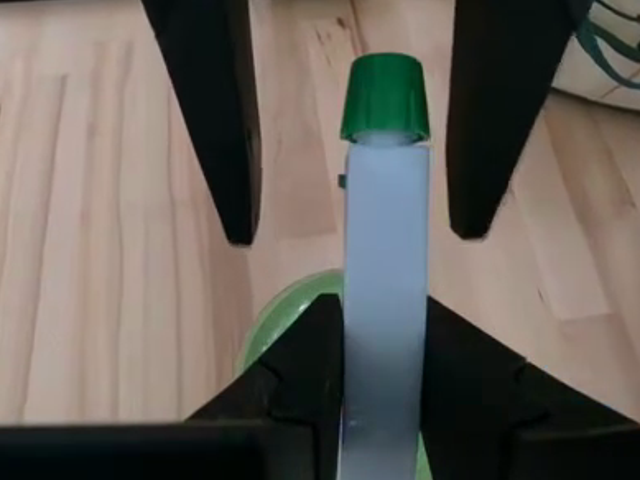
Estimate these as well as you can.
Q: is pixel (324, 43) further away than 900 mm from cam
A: no
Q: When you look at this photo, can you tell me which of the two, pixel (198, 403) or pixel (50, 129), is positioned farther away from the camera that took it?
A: pixel (50, 129)
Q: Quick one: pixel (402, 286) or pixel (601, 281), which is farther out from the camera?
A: pixel (601, 281)
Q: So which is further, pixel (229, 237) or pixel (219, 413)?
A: pixel (229, 237)
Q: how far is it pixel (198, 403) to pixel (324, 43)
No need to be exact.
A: 316 mm
